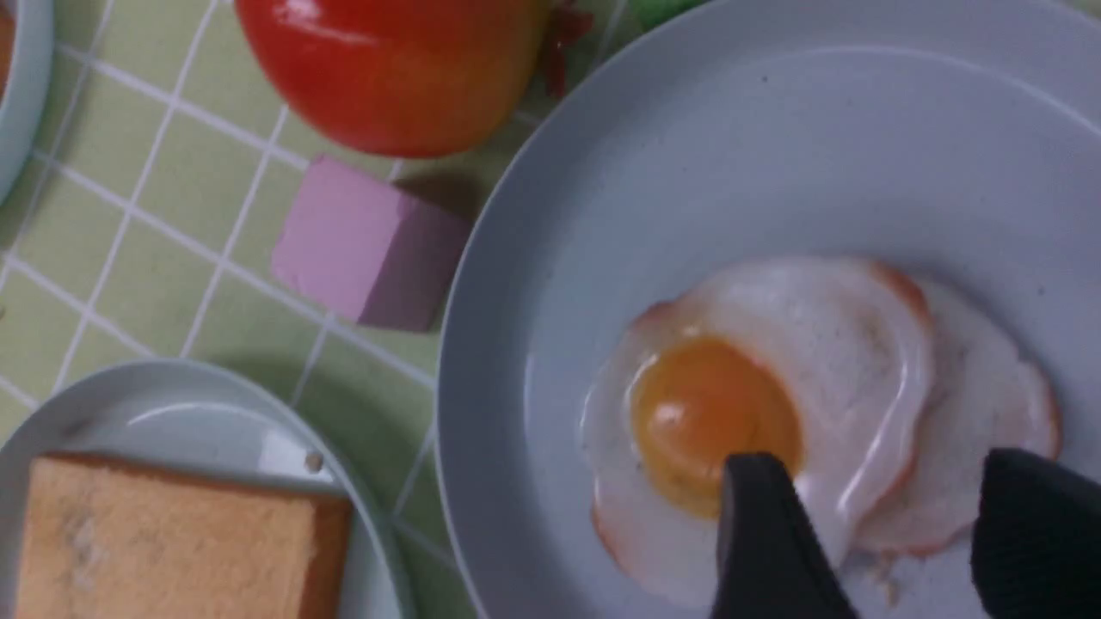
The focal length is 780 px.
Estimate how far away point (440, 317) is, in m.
0.235
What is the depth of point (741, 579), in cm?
8.7
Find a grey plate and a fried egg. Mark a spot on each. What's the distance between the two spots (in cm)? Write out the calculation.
Grey plate: pixel (823, 125), depth ~ 19.7 cm
Fried egg: pixel (774, 364), depth ~ 17.9 cm
Offset across the image ~ 6.1 cm
Depth offset = 19.7 - 17.9 = 1.8 cm
Straight-line distance = sqrt(offset across the image**2 + depth offset**2) = sqrt(6.1**2 + 1.8**2) = 6.4 cm
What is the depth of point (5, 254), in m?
0.307
